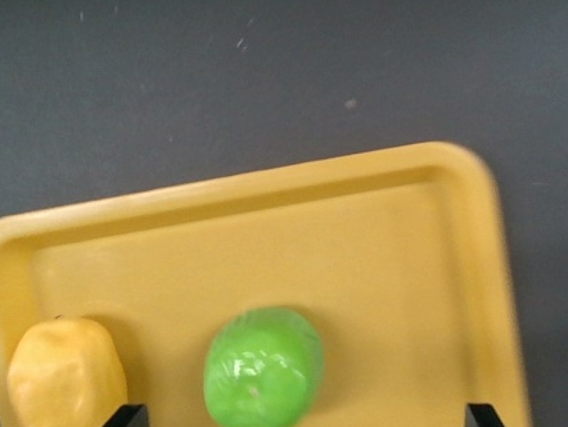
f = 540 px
What depth would a depth sensor at the camera report for the point at <435, 0>?
approx. 0.340 meters
From where this photo was taken, how far away is the point at <191, 108>?
approx. 0.352 meters
How far would I have to move to get from the point at <380, 154> to the point at <182, 365> in a straight line?
approx. 0.187 meters
For this image, is the point at <380, 154> less than 0.15 meters away from the camera? Return a boolean.
false
